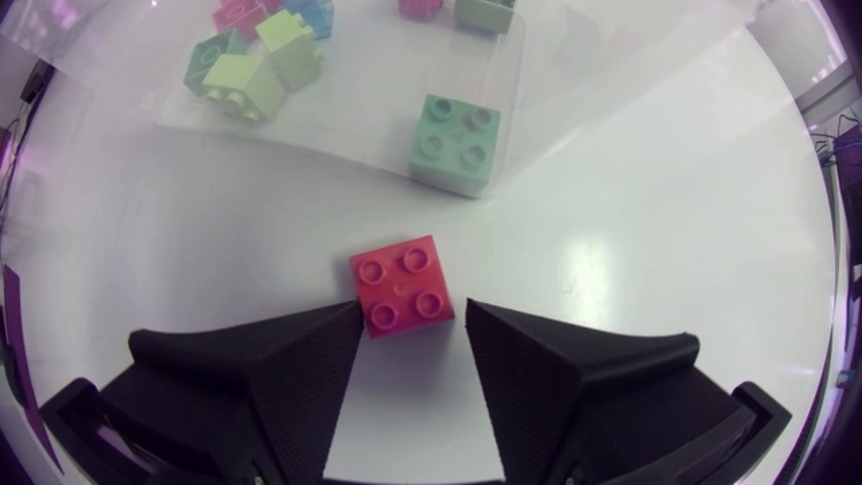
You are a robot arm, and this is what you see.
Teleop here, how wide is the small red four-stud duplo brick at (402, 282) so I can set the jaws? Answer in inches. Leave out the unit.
1.3

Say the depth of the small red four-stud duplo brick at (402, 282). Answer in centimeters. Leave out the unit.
11.8

